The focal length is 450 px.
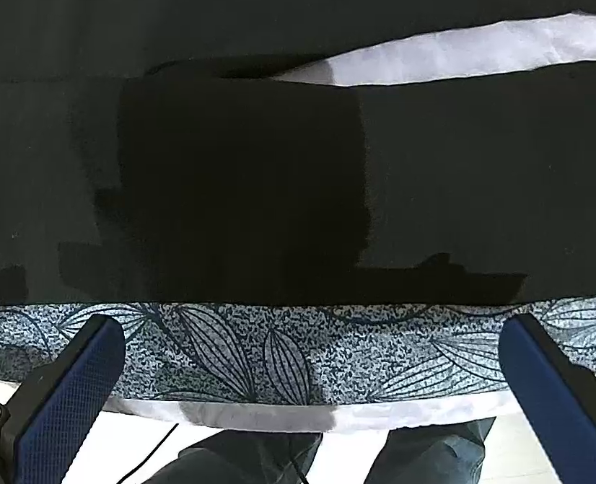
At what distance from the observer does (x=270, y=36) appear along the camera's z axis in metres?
0.199

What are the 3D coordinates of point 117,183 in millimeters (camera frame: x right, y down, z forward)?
(-83, -25, 192)

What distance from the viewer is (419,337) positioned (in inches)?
6.91

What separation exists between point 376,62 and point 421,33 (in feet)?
0.091

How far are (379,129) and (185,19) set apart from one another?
11.6cm

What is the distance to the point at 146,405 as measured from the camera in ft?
0.651

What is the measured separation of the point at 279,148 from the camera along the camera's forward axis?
0.610ft

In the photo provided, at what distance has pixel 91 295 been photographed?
7.68 inches

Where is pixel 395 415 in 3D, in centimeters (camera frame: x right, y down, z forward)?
(4.2, 7.8, 18.5)

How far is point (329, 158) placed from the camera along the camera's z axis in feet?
0.602

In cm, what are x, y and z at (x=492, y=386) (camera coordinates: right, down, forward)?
(8.4, 6.6, 17.5)

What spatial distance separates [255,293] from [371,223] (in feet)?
0.185

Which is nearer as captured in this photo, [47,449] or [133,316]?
[47,449]

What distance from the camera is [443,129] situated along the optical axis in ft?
0.586

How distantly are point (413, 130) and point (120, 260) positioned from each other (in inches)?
5.61

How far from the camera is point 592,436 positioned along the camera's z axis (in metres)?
0.069

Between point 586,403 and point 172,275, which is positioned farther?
point 172,275

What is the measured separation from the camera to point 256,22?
20.0 centimetres

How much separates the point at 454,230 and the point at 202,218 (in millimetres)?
106

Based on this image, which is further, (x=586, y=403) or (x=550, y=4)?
(x=550, y=4)

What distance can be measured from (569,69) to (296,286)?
168 mm
